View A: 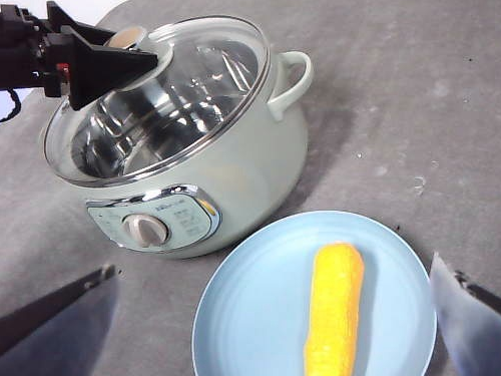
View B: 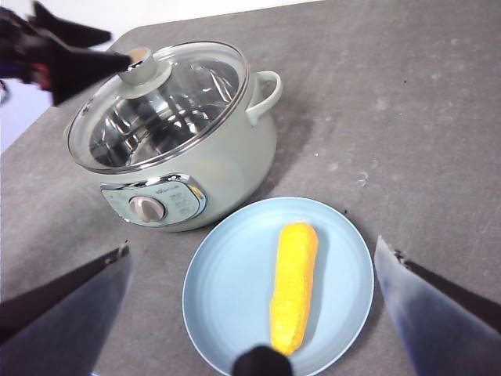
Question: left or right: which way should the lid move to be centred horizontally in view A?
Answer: right

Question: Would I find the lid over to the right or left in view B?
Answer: left

